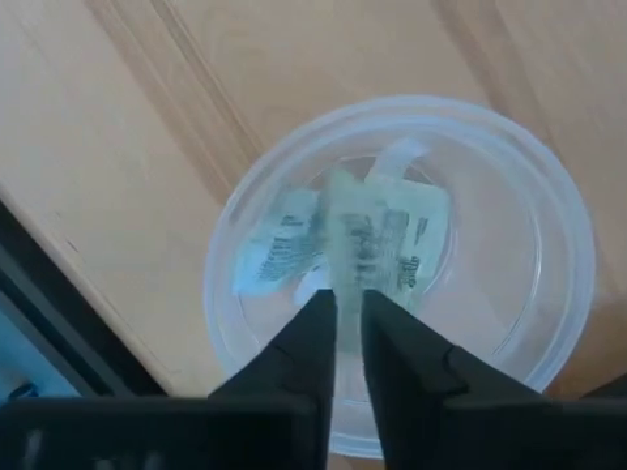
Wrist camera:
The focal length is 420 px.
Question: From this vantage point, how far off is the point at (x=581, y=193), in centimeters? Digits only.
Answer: 15.9

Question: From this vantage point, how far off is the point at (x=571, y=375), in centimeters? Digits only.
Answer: 18.4

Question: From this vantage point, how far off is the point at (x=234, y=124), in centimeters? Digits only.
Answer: 14.9

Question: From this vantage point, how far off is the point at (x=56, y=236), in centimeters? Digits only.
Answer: 16.0

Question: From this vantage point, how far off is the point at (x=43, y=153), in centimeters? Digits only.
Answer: 15.1

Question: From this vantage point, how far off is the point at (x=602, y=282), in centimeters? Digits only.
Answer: 17.1

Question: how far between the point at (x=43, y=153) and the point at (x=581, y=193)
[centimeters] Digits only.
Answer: 19.9

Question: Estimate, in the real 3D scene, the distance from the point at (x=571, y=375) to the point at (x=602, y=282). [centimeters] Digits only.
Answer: 4.4

